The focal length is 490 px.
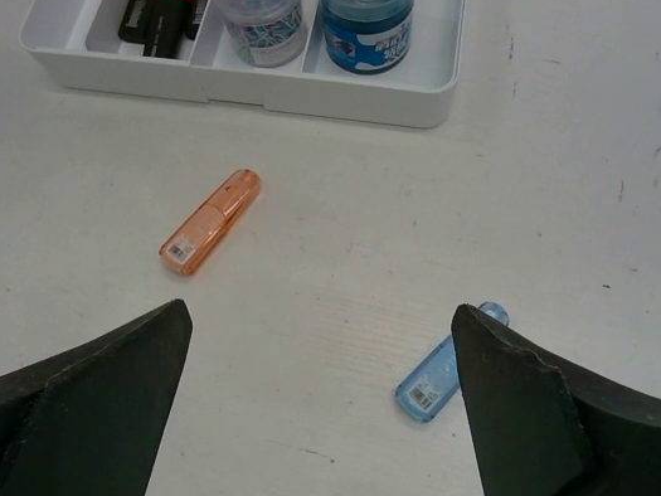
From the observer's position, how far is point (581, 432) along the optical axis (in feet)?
0.23

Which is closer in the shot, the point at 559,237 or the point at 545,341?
the point at 545,341

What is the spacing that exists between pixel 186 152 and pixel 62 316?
14.1cm

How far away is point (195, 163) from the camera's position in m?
0.36

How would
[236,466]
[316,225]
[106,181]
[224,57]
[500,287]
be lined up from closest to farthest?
[236,466] → [500,287] → [316,225] → [106,181] → [224,57]

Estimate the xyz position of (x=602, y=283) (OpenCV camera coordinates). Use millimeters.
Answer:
(172, 23, 306)

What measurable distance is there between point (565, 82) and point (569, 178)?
7.8 centimetres

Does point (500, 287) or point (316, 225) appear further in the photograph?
point (316, 225)

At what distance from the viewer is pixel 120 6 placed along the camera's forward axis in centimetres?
39.0

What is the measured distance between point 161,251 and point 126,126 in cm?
11.6

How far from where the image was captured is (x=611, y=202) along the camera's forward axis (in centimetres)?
32.4

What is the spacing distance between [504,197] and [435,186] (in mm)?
47

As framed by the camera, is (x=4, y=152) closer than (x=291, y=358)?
No

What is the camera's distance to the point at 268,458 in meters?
0.29

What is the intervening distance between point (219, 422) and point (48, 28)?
32.3cm

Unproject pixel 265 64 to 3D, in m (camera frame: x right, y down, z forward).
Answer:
(-0.049, -0.137, 0.374)

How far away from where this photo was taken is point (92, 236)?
0.35 metres

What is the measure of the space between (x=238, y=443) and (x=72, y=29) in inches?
13.89

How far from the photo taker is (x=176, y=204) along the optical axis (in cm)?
35.1

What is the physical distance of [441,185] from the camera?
0.34 metres

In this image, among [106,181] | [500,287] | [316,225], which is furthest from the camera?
[106,181]

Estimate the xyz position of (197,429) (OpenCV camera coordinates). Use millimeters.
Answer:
(-81, 111, 297)

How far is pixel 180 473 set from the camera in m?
0.29
